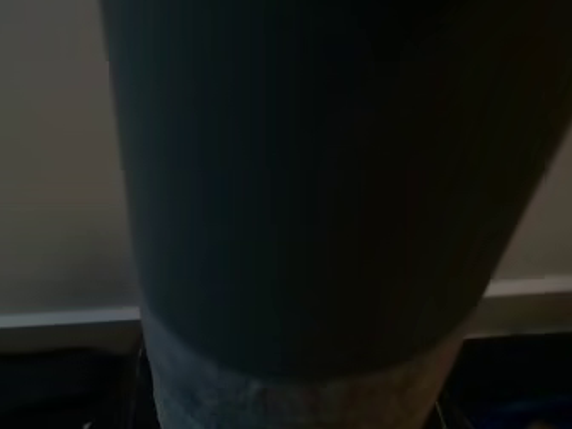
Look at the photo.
Q1. Which is nearer to us in this shot, the dark handle @ (353, 99) or point (2, 2)?
A1. The dark handle @ (353, 99) is in front.

Q2. How long would a straight line from point (237, 118) to the dark handle @ (353, 99) be?
A2. I get 0.8 cm.

Q3. How far off is point (564, 128) from point (388, 92)?
A3. About 1.7 cm.

Q4. What depth does the camera see point (388, 92) at?
A4. About 4.6 cm from the camera.

Q5. Say how far point (349, 7) is from point (2, 2).
A5. About 42.2 cm.

